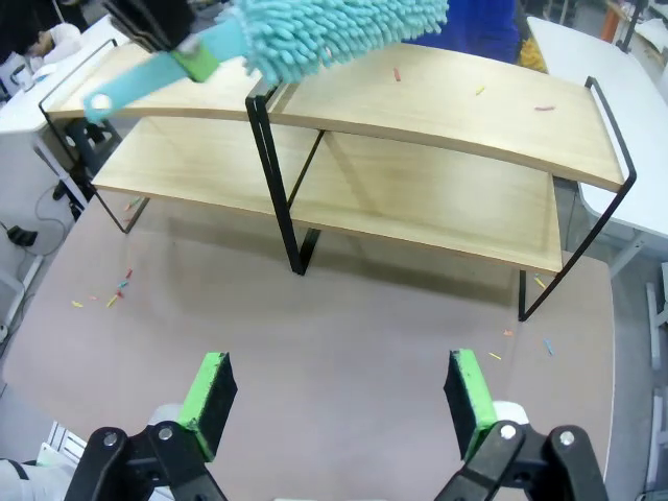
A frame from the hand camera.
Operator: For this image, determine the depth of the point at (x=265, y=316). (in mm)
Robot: Around 624 millimetres.
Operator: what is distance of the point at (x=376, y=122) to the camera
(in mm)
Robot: Around 358 millimetres.
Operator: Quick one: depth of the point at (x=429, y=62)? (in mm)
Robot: Around 419 millimetres.
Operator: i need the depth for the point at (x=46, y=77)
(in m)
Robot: Around 1.315 metres.
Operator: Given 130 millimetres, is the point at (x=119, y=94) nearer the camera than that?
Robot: Nope.
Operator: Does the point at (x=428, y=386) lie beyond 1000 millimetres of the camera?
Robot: Nope.
